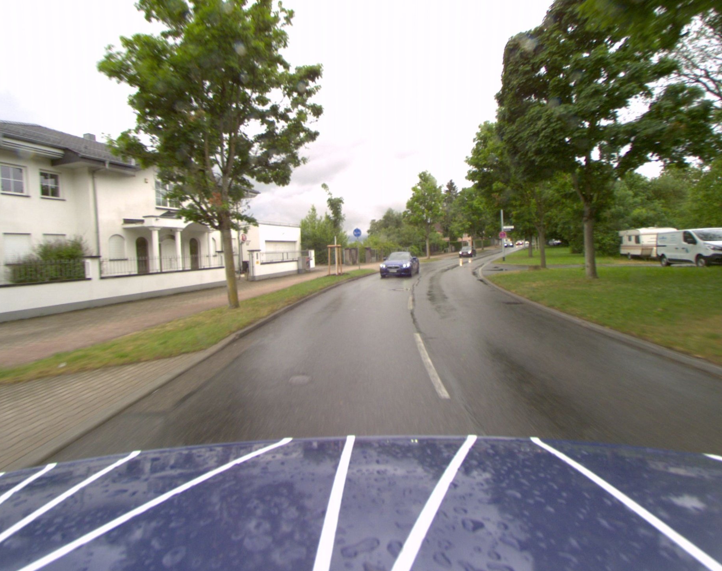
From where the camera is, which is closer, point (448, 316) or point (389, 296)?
point (448, 316)

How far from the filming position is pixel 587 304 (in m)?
9.08

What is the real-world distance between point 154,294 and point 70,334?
215 inches

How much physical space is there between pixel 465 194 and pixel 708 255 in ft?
169

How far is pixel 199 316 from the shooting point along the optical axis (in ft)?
35.6

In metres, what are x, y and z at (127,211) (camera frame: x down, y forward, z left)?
(-3.84, 17.91, 12.05)

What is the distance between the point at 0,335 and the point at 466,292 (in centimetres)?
1386

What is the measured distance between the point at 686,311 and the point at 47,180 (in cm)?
2279

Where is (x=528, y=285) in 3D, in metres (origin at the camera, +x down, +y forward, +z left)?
(-0.03, 13.31, -6.10)

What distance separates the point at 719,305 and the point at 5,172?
26.6 meters

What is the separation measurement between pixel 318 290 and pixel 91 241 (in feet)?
37.1

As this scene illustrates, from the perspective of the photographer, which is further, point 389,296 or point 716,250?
point 716,250

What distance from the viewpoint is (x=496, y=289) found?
14.1 meters

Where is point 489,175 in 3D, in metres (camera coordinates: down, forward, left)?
(-6.19, 19.96, -7.24)

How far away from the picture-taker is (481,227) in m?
75.2

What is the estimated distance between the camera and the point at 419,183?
4357 centimetres

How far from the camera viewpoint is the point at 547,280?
14201mm

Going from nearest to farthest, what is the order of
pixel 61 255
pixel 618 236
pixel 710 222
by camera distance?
pixel 61 255
pixel 618 236
pixel 710 222

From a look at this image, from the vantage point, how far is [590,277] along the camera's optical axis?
1299cm

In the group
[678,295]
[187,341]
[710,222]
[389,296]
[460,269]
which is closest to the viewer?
[187,341]

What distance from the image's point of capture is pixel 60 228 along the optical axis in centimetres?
1591

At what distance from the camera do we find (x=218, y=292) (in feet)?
53.5

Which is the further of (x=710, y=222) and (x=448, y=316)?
(x=710, y=222)
